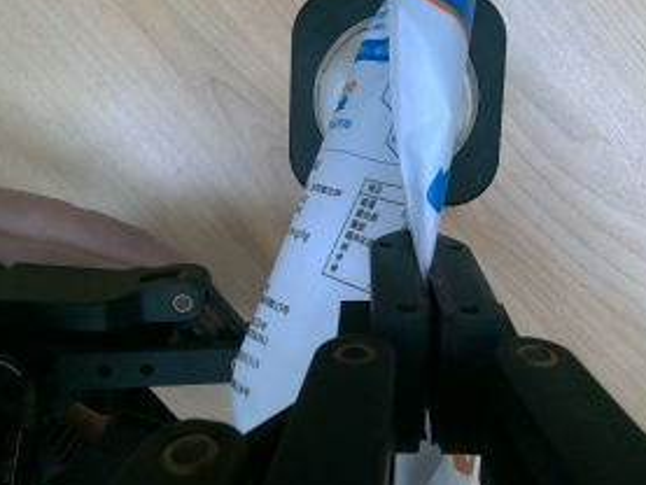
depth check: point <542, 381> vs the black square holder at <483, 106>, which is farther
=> the black square holder at <483, 106>
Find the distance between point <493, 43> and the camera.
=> 16.8 cm
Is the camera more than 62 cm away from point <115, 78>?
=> no
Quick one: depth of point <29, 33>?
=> 27.8 cm
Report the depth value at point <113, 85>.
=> 27.4 cm
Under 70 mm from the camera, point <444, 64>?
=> no
